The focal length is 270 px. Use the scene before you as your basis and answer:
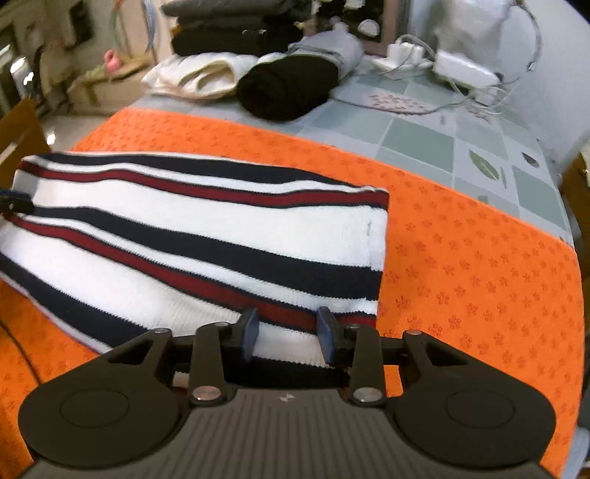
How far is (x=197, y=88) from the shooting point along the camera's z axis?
0.359 metres

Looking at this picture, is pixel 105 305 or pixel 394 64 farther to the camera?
pixel 394 64

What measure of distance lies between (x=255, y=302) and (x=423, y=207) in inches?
7.60

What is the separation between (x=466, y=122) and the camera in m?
0.361

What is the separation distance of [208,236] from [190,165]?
0.298 ft

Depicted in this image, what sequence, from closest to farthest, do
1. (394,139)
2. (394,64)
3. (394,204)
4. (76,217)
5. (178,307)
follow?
(178,307)
(76,217)
(394,204)
(394,139)
(394,64)

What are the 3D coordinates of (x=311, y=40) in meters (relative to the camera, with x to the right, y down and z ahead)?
(0.039, -0.374, 0.389)

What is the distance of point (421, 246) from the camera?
216mm

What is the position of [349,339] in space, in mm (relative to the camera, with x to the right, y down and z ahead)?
(21, 32, 93)

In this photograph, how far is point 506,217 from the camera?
0.233 metres

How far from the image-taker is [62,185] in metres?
0.226

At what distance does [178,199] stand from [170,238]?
0.132 feet

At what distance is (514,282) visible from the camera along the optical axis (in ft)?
0.617

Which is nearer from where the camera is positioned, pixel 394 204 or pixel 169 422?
pixel 169 422

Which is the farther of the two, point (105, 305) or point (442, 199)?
point (442, 199)

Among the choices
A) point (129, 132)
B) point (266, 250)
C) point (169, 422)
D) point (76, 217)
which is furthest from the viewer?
point (129, 132)

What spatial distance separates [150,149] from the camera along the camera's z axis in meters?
0.319

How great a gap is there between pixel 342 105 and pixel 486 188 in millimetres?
239

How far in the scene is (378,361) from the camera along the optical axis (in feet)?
0.229

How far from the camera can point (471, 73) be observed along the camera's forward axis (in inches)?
14.87

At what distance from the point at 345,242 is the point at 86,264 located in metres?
0.175

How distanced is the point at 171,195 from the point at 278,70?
219 mm

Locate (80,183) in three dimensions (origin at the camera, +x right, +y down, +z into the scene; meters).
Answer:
(-0.220, -0.069, 0.223)
